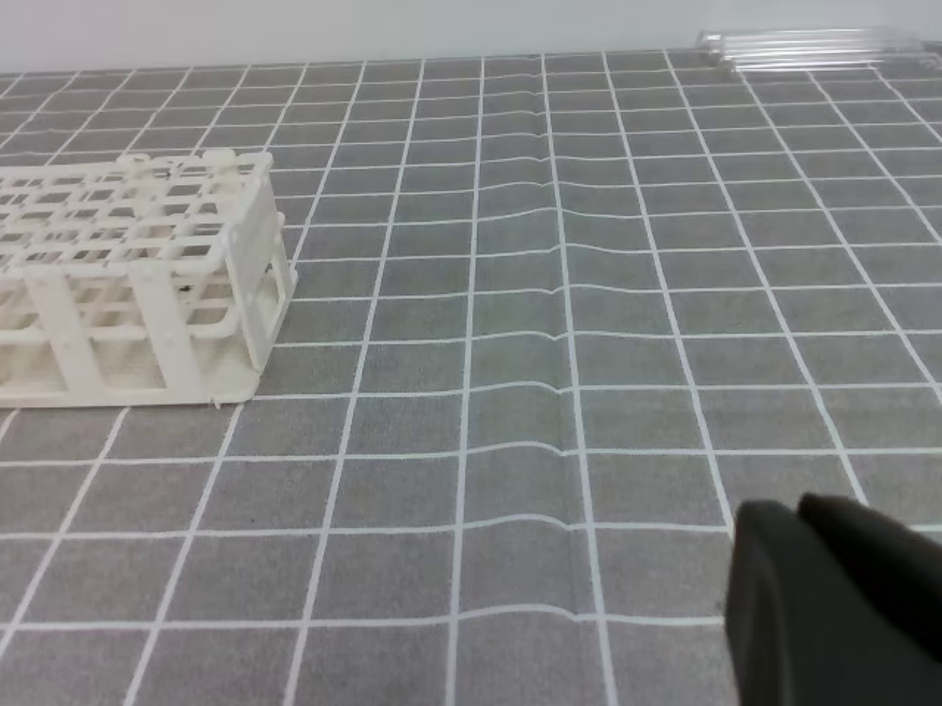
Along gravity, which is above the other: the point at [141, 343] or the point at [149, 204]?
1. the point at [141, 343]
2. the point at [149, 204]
2.
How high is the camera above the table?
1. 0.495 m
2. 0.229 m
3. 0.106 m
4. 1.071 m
2.
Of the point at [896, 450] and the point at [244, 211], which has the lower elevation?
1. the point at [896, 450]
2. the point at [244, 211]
1.
